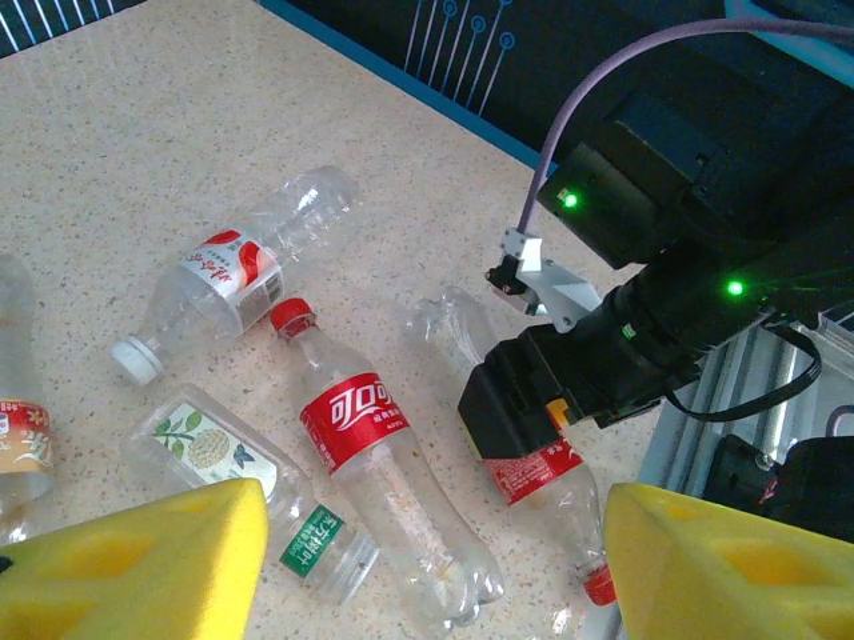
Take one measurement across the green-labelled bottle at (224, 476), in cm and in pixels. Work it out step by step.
Physical size ≈ 16.0 cm
Opposite edges: (145, 417), (364, 580)
Size in the image = √((364 − 145)² + (580 − 417)²) = 273 px
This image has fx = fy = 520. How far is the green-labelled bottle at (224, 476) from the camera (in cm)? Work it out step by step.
Distance = focal length × physical size / size in the image = 520 × 16.0 / 273 = 30.5 cm
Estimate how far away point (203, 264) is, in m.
0.360
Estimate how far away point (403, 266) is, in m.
0.476
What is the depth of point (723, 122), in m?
0.492
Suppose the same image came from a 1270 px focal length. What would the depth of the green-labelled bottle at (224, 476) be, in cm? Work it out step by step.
Distance = focal length × physical size / size in the image = 1270 × 16.0 / 273 = 74.4 cm
